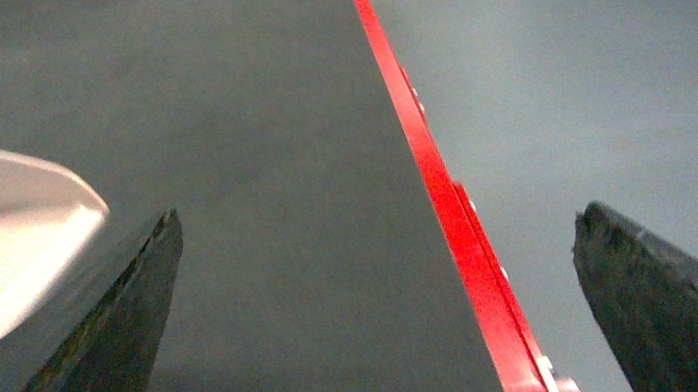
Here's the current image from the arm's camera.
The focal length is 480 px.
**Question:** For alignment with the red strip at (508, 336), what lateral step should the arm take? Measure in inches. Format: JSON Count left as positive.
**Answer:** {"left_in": -5.4}

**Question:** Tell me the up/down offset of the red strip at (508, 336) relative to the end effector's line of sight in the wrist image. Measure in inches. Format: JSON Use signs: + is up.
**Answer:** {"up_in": -10.6}

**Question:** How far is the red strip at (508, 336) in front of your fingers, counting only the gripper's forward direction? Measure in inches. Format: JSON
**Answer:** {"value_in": 6.9}

